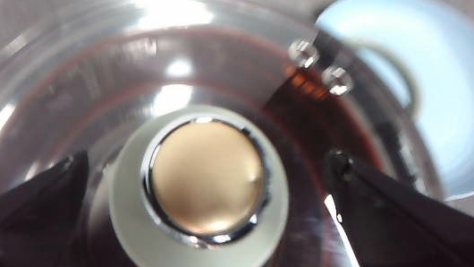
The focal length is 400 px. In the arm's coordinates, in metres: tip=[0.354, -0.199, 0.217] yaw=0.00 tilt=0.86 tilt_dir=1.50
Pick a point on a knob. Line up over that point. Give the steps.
Knob: at (199, 198)
Going straight down, the gripper lands at: (205, 171)
Gap right in the image ≈ -0.002 m
Gap up in the image ≈ -0.009 m
Image right, in the arm's axes = (cos(yaw), sin(yaw)) = (cos(0.00), sin(0.00)) = (1.000, 0.000)
Image up, in the arm's axes = (-sin(yaw), cos(yaw)) = (0.000, 1.000)
Move = gap right × image right + gap up × image up = -0.002 × (1.000, 0.000) + (-0.009) × (0.000, 1.000) = (-0.002, -0.009) m
New position = tip + move = (0.354, -0.199) + (-0.002, -0.009) = (0.352, -0.208) m
Distance to move = √((-0.002)² + (-0.009)²) = 0.009 m
Lined up before moving (within 0.02 m)? 0.009 < 0.02, so yes
